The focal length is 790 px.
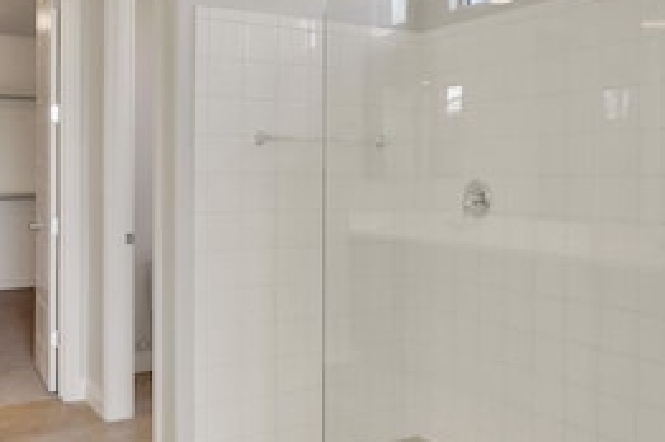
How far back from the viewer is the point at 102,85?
372 centimetres

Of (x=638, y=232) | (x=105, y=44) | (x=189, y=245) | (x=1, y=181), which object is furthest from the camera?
(x=1, y=181)

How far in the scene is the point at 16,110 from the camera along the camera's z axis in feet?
24.7

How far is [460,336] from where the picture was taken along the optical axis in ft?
9.94

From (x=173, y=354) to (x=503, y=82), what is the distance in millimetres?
1595

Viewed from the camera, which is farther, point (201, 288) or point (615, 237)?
point (201, 288)

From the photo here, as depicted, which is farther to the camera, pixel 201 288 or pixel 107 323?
pixel 107 323

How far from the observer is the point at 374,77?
2.74 metres

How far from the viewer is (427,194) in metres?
2.88

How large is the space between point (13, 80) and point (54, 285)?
4098mm

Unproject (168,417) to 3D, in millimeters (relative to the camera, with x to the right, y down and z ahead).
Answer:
(-637, 756, 3078)

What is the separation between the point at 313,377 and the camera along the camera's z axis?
3342mm

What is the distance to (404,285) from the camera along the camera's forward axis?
115 inches

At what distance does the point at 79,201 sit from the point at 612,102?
266 centimetres

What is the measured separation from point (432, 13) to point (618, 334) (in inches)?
49.9

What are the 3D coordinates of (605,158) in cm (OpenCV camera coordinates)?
(90, -21, 260)

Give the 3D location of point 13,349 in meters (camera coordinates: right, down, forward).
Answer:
(-2.11, 0.84, 5.21)

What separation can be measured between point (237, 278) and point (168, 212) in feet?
1.27

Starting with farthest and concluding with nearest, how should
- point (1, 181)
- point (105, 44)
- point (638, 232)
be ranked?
1. point (1, 181)
2. point (105, 44)
3. point (638, 232)

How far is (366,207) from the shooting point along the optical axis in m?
2.75

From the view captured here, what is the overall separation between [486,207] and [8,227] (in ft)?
19.7

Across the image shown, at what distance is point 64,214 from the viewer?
13.2 ft

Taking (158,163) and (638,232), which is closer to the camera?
(638,232)
